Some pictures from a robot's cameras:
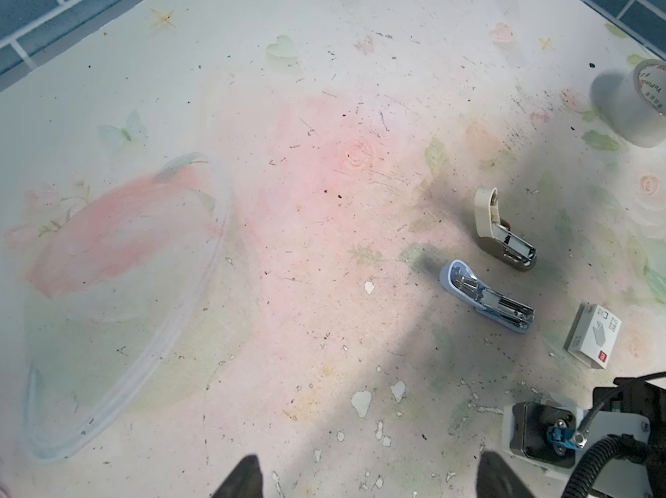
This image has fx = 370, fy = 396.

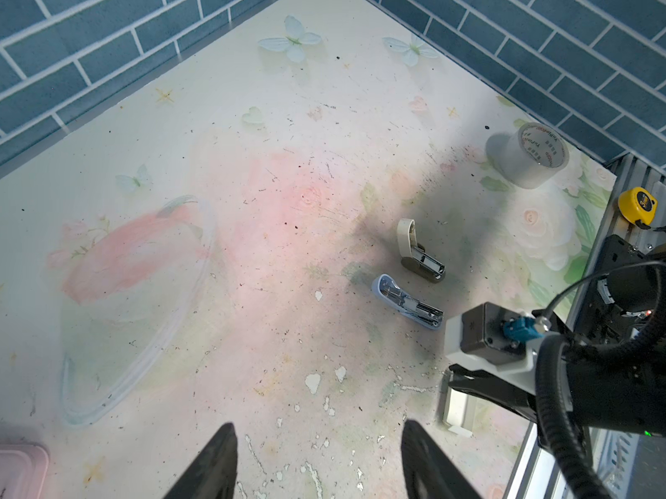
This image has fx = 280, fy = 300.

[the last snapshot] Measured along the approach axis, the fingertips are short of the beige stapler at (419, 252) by 29.2 centimeters.
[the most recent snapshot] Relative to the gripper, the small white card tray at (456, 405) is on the right.
